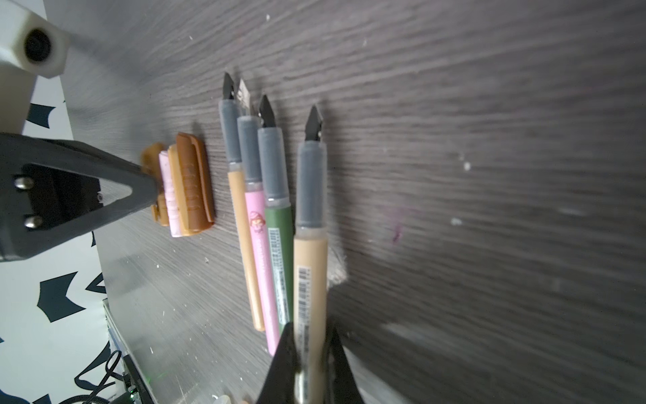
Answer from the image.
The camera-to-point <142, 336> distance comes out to 35.5 centimetres.
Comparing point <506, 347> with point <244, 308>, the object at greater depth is point <244, 308>.
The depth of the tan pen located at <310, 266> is 7.7 centimetres.
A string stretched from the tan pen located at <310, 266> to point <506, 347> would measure 5.7 centimetres.
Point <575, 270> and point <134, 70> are 27.5 centimetres apart.
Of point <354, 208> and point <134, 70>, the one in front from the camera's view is point <354, 208>.
